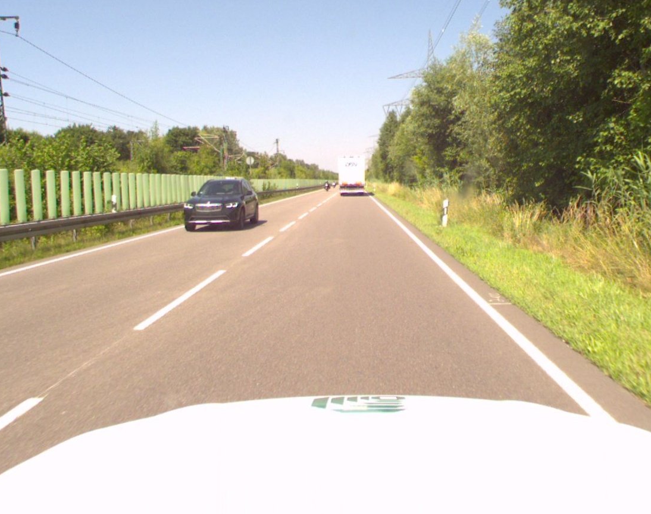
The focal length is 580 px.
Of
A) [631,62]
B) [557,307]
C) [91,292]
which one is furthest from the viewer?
[631,62]

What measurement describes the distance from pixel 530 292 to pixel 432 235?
8096mm

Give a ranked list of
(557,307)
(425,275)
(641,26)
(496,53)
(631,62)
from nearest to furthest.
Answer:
1. (557,307)
2. (425,275)
3. (641,26)
4. (631,62)
5. (496,53)

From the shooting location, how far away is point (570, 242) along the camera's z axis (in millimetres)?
10550

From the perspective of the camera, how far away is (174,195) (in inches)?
973

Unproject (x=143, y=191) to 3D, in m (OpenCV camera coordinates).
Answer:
(-6.48, -2.37, 20.84)

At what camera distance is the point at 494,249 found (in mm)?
10964

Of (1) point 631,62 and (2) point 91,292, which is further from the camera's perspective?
(1) point 631,62

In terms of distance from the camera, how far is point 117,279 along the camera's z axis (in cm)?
950

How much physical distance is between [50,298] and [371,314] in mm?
4452

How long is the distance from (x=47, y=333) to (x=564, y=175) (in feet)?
49.6

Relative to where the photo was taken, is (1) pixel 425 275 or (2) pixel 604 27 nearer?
(1) pixel 425 275

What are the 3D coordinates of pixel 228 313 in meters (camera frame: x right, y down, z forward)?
(-1.11, 0.62, 6.88)

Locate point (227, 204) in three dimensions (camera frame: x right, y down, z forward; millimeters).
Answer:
(-3190, -1770, 19132)

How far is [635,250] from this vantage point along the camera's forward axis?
26.9 ft

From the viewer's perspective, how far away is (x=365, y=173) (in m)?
55.7

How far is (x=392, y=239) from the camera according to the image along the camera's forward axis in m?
14.7

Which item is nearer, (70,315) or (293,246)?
(70,315)

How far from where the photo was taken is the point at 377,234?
53.4ft

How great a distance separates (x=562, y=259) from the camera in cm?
1045

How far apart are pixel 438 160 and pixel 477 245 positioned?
2975 cm

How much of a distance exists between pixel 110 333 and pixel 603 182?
10.9m

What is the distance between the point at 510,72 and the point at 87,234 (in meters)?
13.1
